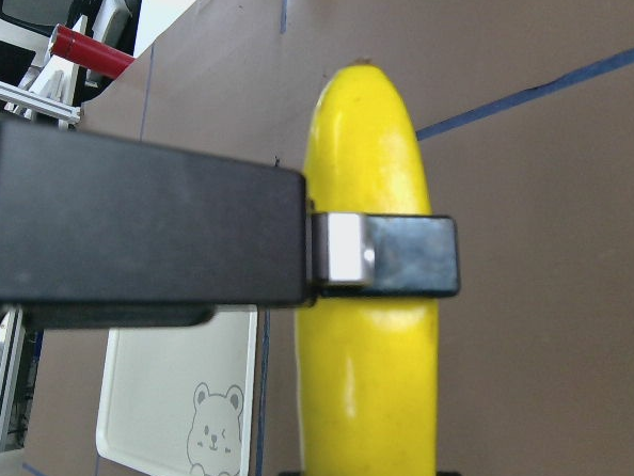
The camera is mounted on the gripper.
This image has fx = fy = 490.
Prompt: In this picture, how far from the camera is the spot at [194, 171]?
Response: Looks like 7.6 cm.

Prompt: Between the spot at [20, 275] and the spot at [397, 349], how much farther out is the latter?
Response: 4.8 cm more distance.

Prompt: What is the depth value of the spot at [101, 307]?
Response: Approximately 6.8 cm.

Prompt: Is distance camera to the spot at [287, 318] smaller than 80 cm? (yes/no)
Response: Yes.

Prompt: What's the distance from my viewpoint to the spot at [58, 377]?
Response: It's about 95.4 cm away.

